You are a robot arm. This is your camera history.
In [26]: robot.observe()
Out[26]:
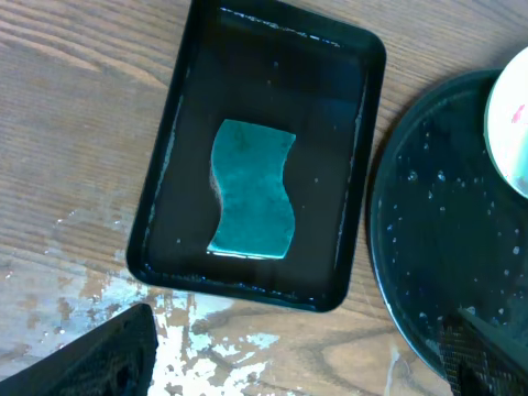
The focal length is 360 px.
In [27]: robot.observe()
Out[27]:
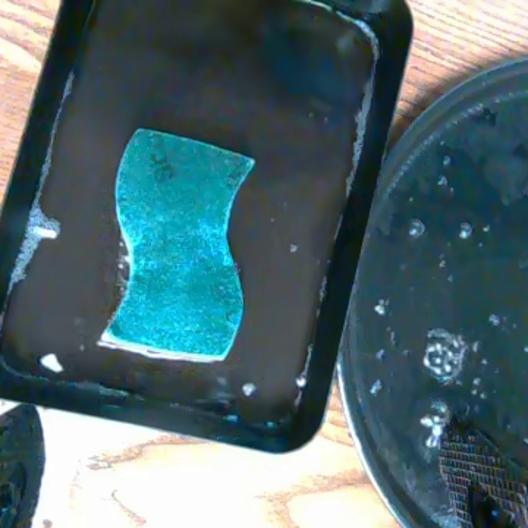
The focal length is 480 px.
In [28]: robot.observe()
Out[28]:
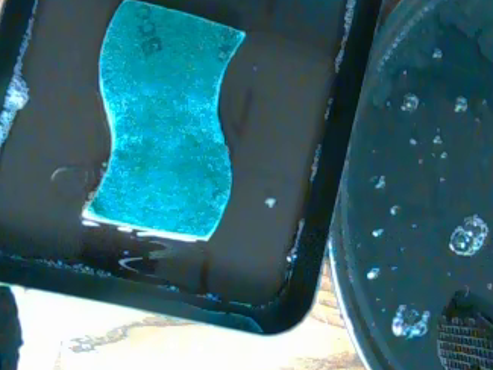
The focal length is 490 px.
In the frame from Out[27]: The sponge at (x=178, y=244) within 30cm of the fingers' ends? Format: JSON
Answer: {"value": true}
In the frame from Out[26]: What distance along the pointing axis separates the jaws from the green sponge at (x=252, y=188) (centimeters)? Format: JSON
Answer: {"value_cm": 21.5}
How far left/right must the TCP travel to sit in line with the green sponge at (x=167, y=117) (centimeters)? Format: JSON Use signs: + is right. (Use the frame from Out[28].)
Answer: {"right_cm": -3.5}
